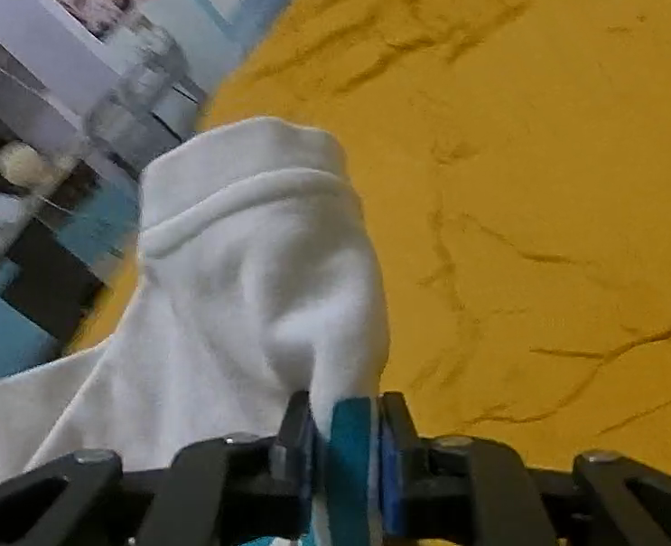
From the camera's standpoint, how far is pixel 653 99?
1.413ft

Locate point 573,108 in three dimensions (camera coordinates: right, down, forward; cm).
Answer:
(19.0, -13.0, 50.5)

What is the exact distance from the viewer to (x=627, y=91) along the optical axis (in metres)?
0.464

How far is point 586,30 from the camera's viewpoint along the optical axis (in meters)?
0.584

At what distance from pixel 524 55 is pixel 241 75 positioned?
0.871 m

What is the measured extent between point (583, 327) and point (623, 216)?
81 millimetres

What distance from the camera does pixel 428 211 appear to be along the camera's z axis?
0.581 m

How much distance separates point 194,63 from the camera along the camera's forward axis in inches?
86.31

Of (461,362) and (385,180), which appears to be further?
(385,180)

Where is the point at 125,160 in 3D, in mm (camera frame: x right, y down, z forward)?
(-684, -361, 2099)

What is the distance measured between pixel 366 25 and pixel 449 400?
1021mm

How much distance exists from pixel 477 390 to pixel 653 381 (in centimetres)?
11.6

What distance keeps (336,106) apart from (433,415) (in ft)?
2.467

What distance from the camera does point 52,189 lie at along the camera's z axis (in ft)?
7.381

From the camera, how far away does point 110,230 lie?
7.334 ft

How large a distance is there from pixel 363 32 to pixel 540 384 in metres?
1.033

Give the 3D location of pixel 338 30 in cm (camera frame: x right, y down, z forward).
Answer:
(0.5, -48.5, 129.2)

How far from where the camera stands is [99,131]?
2.009 m

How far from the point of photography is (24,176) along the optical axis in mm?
2116
